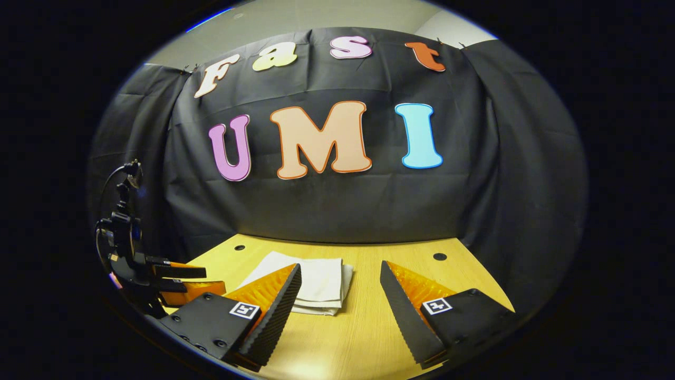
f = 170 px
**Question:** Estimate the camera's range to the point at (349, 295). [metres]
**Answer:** 0.389 metres

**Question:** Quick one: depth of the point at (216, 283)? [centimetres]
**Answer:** 23.0 centimetres

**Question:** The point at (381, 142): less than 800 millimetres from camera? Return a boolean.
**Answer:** true

